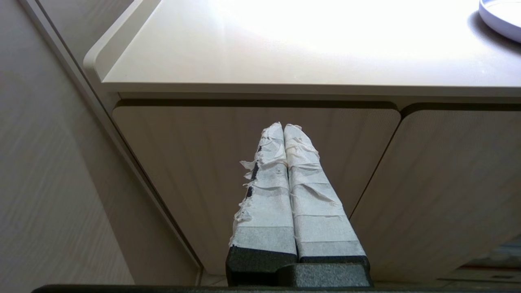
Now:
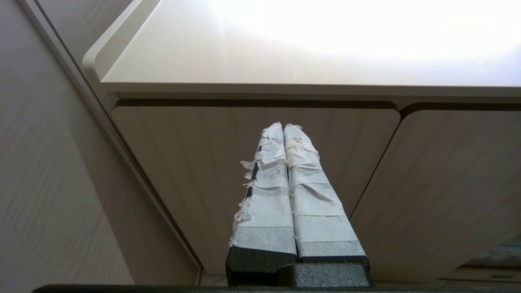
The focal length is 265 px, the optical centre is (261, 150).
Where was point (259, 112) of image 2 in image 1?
[259, 112]
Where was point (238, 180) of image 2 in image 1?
[238, 180]
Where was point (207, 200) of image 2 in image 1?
[207, 200]
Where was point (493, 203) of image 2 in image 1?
[493, 203]
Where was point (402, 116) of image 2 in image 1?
[402, 116]
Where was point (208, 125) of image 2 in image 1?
[209, 125]
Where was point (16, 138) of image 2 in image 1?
[17, 137]
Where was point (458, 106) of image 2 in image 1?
[458, 106]
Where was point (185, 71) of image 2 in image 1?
[186, 71]
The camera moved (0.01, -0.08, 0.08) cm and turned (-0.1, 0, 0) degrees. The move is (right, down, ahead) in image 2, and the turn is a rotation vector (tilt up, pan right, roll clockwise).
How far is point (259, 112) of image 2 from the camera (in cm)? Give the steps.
Match in image 1: (259, 112)
Lens distortion: small
Without the rotation = (259, 112) rotated by (0.1, 0, 0) degrees = (259, 112)
Shift in x = 259 − 259 = 0 px, too small to triangulate
Estimated depth ≈ 33.2 cm
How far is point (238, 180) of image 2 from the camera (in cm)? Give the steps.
Match in image 1: (238, 180)
Lens distortion: small
Without the rotation = (238, 180) rotated by (0.1, 0, 0) degrees = (238, 180)
Shift in x = 238 − 238 = 0 px, too small to triangulate
Estimated depth ≈ 45.2 cm
